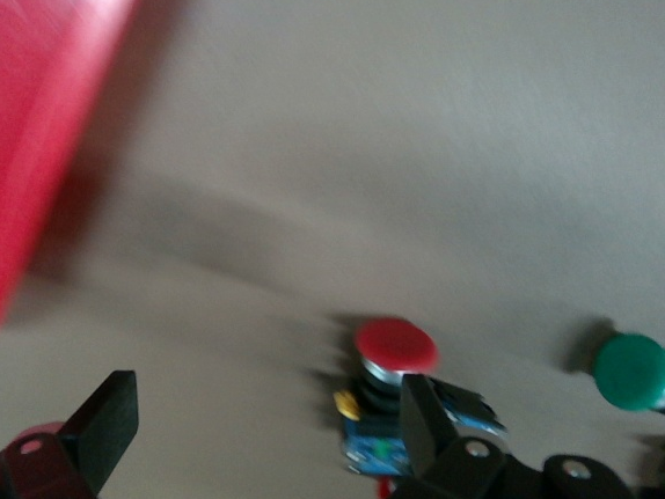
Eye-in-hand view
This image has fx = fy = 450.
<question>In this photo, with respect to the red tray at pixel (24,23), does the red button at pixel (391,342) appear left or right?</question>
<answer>Right</answer>
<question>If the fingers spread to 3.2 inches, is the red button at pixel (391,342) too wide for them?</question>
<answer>No</answer>
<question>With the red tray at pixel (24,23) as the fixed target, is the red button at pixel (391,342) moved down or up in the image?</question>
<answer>Up</answer>
